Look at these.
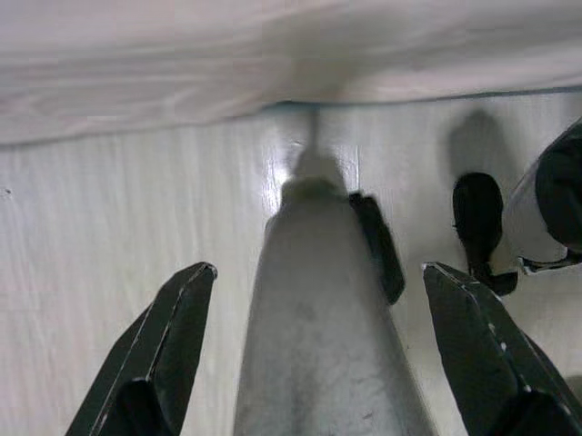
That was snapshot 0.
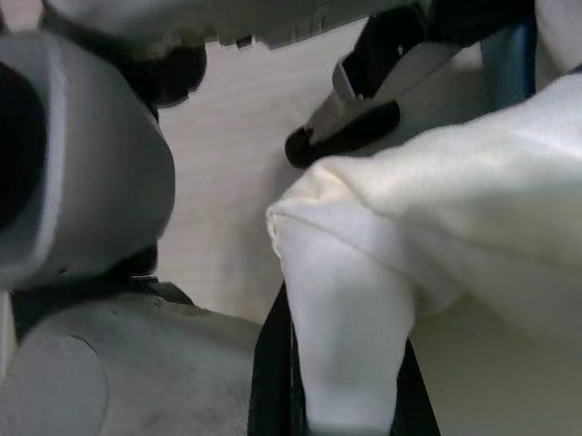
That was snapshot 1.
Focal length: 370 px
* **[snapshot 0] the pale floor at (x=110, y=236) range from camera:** 24.8 inches
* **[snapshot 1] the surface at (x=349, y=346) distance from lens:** 2.4 inches
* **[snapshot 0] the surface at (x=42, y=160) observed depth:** 24.1 inches
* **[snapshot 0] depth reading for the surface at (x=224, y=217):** 24.4 inches
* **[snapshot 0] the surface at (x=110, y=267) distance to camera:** 25.1 inches
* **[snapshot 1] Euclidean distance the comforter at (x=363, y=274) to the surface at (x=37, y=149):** 4.7 inches
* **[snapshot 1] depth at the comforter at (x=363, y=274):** 2.4 inches
